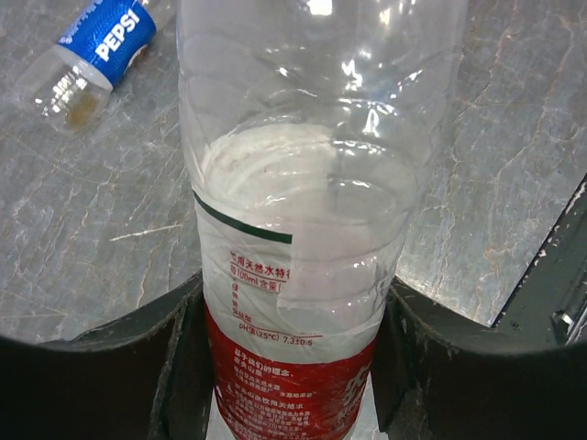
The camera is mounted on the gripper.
Ranking the red-label bottle at 303,229 and the Pepsi bottle at 92,55 by distance from the camera, which comes out farther? Use a full sentence.
When the red-label bottle at 303,229 and the Pepsi bottle at 92,55 are compared by camera distance, the farther is the Pepsi bottle.

Determine whether the spot at pixel 155,48 is positioned at a distance of less than 20 centimetres from the camera. (Y/N)
N

Please determine how far apart the Pepsi bottle at 92,55 and the red-label bottle at 303,229 are. (Unit: cm) Use a full sentence.
The Pepsi bottle at 92,55 and the red-label bottle at 303,229 are 34.7 centimetres apart.

What's the distance from my viewpoint to the spot at pixel 551,274? (Unit: cm) Use a full sentence.
The spot at pixel 551,274 lies at roughly 34.9 centimetres from the camera.

hey which is further back, the spot at pixel 541,311 or the spot at pixel 282,410
Use a full sentence.
Of the spot at pixel 541,311 and the spot at pixel 282,410, the more remote from the camera is the spot at pixel 541,311.

Could you check if the spot at pixel 554,237 is closer to the camera than 79 centimetres? (Y/N)
Y

